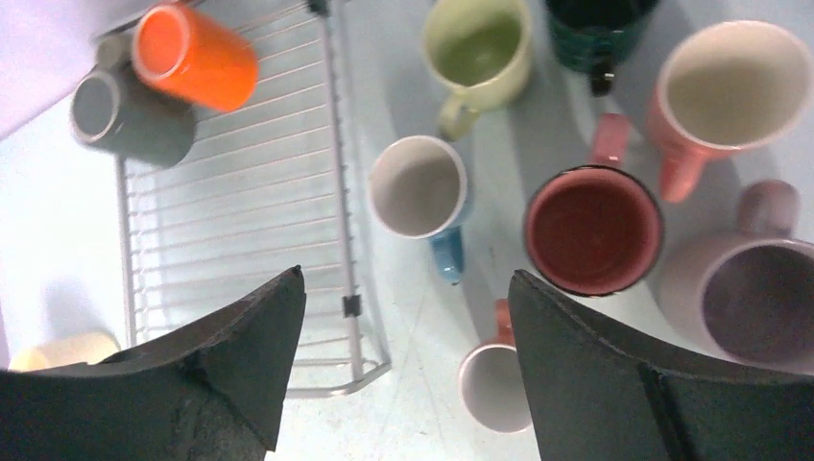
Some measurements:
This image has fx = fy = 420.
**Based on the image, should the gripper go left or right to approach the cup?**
right

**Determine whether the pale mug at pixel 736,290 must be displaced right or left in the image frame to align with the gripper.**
left

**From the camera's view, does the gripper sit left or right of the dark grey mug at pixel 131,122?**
right

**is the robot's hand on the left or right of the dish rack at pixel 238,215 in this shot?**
right

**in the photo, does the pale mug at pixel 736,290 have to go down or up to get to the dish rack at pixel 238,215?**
up

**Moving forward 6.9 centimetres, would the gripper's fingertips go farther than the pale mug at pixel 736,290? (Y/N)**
N

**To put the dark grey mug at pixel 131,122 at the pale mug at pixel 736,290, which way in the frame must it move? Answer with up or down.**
down

